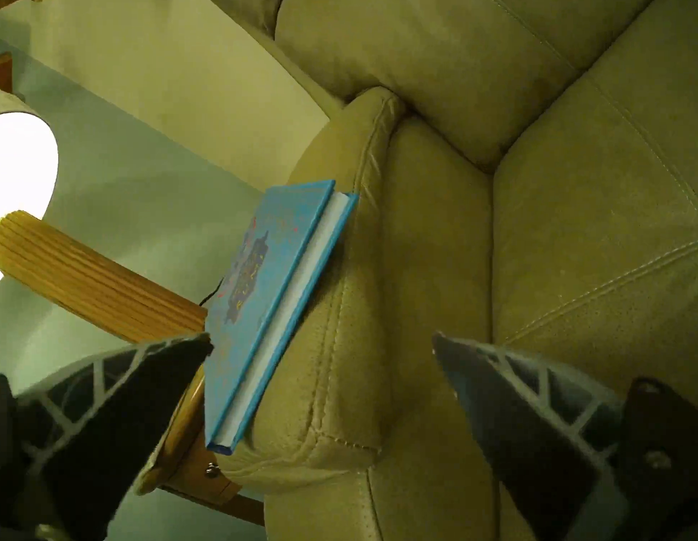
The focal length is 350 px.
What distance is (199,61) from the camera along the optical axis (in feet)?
3.357

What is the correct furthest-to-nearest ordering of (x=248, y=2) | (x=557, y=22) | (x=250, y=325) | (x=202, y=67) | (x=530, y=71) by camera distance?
(x=202, y=67) > (x=248, y=2) > (x=530, y=71) > (x=557, y=22) > (x=250, y=325)

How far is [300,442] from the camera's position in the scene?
0.535 ft

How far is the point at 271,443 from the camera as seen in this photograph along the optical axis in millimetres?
177

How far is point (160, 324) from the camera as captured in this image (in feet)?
1.922

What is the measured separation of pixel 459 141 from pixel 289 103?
0.814 metres

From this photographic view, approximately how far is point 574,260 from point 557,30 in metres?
0.265

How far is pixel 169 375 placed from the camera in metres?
0.090

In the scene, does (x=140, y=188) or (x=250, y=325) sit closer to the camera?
(x=250, y=325)

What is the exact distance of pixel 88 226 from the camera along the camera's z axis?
0.947 meters

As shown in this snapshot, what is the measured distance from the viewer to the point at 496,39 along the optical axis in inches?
13.33

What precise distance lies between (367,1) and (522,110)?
226mm

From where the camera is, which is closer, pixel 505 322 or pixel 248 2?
pixel 505 322

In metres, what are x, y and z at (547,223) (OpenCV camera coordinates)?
(0.160, -0.037, 0.277)

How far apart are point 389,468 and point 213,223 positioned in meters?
1.183

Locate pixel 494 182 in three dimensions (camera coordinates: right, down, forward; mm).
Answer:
(195, -116, 460)

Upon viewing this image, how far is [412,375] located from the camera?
21.7cm

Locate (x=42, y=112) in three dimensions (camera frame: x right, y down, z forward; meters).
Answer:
(-1.109, -0.566, 1.003)

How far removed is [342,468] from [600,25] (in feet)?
1.506

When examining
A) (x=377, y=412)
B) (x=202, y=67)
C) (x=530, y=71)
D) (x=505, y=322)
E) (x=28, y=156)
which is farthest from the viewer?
(x=202, y=67)

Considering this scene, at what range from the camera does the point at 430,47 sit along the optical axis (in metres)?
0.367

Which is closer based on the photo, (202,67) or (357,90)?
(357,90)

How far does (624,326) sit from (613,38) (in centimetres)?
33.6
